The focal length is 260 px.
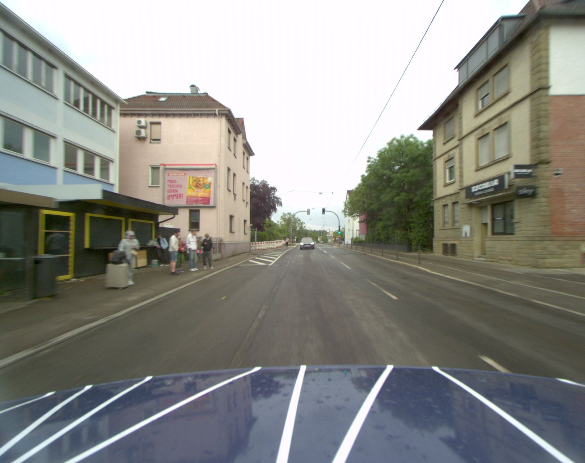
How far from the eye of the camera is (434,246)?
20.4 meters

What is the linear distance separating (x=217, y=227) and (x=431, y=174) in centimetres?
1834

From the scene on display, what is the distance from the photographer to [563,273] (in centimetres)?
978

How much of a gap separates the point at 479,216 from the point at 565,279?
7.00 m

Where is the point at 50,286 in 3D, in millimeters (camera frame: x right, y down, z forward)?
(-5829, 1324, 6452)

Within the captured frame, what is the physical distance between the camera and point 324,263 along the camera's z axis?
595 inches

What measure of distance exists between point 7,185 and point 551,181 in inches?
881

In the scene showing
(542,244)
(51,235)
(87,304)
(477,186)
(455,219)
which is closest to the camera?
(87,304)

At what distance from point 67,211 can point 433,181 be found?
78.0 feet

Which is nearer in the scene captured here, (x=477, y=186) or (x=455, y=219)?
(x=477, y=186)

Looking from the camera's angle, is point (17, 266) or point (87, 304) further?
point (17, 266)

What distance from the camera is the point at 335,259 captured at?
1731 centimetres

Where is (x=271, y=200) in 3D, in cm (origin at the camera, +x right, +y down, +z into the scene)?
(-336, -488, 4151)

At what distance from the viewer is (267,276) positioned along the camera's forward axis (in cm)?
1096

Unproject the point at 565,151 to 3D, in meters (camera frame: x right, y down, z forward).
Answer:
(11.73, -3.41, 10.55)

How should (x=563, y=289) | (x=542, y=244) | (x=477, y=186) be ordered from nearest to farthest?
(x=563, y=289) < (x=542, y=244) < (x=477, y=186)

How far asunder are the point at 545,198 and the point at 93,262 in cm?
1829

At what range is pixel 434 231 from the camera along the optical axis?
74.7ft

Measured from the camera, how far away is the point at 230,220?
21.3 meters

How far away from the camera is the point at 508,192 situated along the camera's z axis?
40.6ft

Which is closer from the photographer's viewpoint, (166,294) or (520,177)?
(166,294)

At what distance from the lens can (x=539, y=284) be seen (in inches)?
312

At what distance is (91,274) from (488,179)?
18.9m
